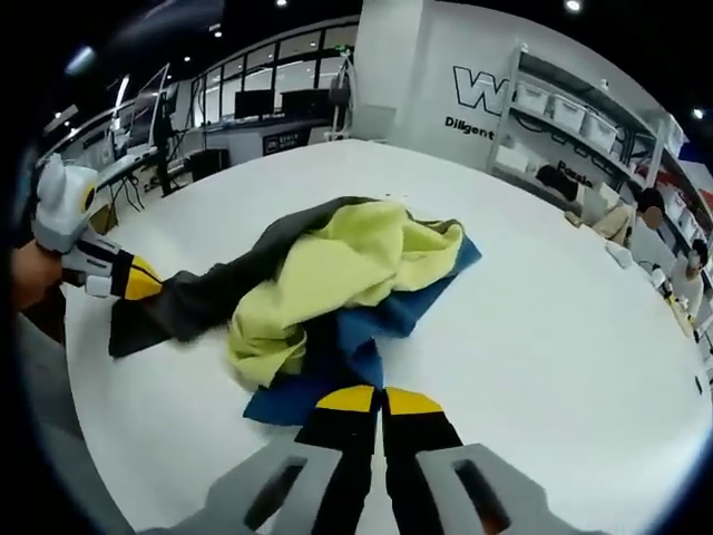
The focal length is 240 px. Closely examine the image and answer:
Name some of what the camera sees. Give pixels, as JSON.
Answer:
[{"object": "white counter", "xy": [535, 334]}, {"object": "garment", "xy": [334, 284]}]

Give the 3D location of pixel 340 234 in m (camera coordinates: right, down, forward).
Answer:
(-0.020, -0.031, 0.162)

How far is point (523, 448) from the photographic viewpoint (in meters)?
0.12

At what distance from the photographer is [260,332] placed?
0.418 feet

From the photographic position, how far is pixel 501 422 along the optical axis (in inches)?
5.58

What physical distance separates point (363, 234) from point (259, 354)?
10.6cm

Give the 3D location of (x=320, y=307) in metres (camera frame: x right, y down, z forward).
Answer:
(-0.026, 0.015, 0.124)

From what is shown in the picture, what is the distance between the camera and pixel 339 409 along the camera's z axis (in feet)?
0.26

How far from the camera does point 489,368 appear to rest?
0.594 ft

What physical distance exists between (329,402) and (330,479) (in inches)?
1.58

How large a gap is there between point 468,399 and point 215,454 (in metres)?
0.20

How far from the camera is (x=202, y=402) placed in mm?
136

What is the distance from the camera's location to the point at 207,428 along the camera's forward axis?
0.399 feet

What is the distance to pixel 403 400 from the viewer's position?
0.09 m

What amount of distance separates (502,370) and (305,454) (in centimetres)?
19.1
